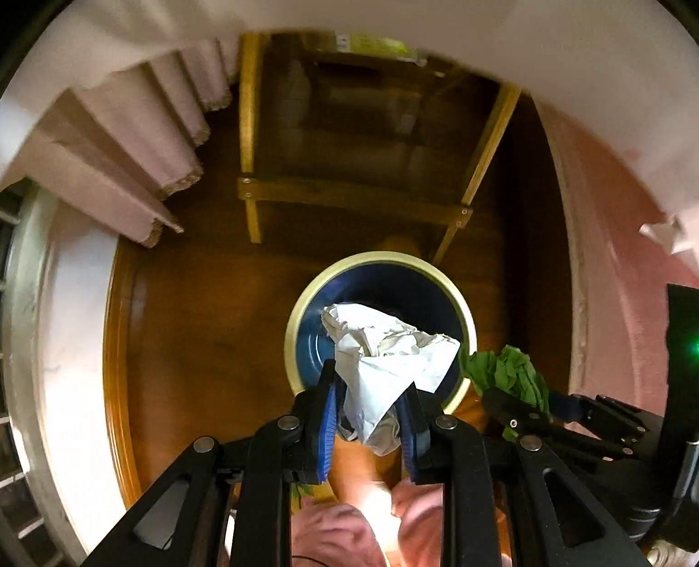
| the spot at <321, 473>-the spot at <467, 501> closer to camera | spot at <467, 501> |
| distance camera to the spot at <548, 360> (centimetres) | 41.7 |
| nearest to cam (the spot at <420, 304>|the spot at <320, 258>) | spot at <420, 304> |
